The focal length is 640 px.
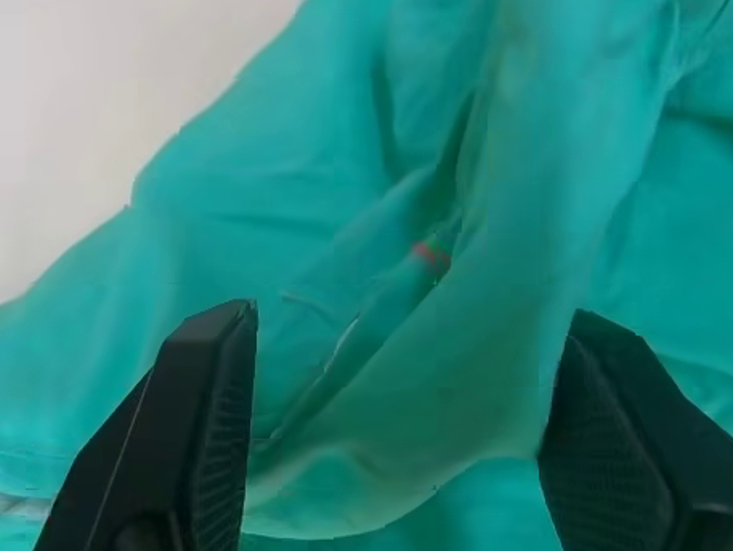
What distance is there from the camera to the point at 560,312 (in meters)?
0.08

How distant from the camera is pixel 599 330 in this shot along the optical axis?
3.12 inches

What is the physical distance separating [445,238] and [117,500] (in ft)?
0.27

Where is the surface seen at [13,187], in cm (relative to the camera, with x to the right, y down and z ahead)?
(-12.8, -3.2, 22.1)

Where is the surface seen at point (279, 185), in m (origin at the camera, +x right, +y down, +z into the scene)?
(-0.021, -0.022, 0.150)

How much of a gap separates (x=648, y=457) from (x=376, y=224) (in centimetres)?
8.3

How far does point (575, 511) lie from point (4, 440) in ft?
0.43

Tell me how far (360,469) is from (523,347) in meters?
0.03

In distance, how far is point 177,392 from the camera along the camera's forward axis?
0.07 metres

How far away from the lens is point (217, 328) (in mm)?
82

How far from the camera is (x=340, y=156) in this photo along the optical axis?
0.495 ft

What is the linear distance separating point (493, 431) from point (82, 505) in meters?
0.05

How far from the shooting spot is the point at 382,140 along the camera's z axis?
15.1 cm

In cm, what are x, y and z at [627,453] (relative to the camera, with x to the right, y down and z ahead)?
(2.8, 1.9, 6.9)

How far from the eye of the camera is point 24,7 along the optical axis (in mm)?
262

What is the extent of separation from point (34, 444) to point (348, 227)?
3.45 inches

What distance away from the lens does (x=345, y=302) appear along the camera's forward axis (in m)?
0.13

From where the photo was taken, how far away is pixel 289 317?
0.13 m
